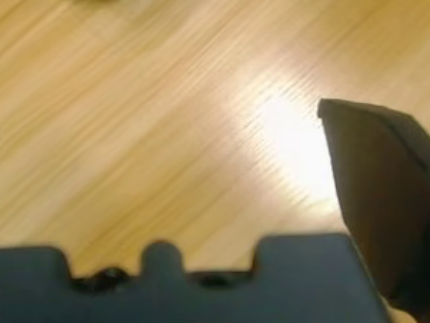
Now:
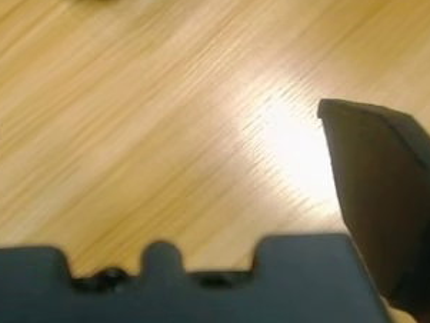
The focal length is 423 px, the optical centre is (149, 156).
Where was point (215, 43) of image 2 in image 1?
[215, 42]
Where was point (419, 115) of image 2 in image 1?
[419, 114]
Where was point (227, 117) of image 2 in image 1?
[227, 117]
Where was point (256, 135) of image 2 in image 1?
[256, 134]
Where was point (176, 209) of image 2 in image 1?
[176, 208]
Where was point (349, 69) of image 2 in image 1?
[349, 68]
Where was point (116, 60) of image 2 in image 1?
[116, 60]
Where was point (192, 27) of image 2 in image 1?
[192, 27]
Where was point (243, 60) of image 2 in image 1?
[243, 59]
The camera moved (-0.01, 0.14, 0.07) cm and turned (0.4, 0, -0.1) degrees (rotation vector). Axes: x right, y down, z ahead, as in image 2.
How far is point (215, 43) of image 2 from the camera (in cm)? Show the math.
Match in image 1: (215, 42)
Lens distortion: small
Without the rotation = (215, 42) rotated by (-0.4, 0, 0.1) degrees = (215, 45)
Disparity in y = 45 - 43 = 2 px, too small to triangulate
Depth by eye ≈ 26.8 cm
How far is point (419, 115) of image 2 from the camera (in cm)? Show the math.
Match in image 1: (419, 114)
Lens distortion: small
Without the rotation = (419, 114) rotated by (-0.4, 0, 0.1) degrees = (419, 117)
Disparity in y = 117 - 115 = 2 px, too small to triangulate
Depth by eye ≈ 27.5 cm
